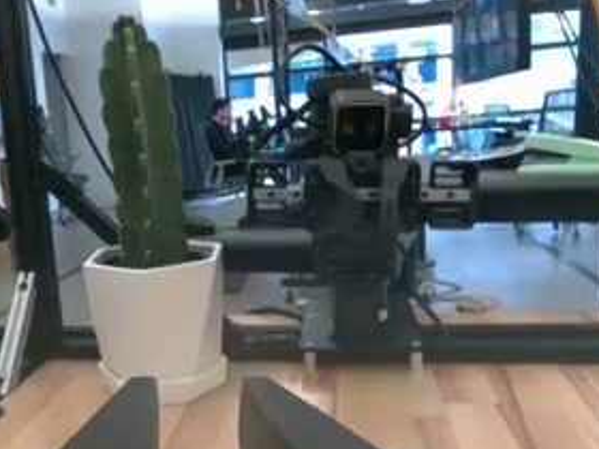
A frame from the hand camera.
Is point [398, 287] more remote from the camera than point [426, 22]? nope
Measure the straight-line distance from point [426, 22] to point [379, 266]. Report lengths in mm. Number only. 5267
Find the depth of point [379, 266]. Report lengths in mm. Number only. 744
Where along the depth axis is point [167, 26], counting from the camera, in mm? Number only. 5517
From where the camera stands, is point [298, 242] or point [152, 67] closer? point [152, 67]
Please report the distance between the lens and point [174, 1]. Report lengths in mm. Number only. 5516
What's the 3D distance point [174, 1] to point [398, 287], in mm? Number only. 5194
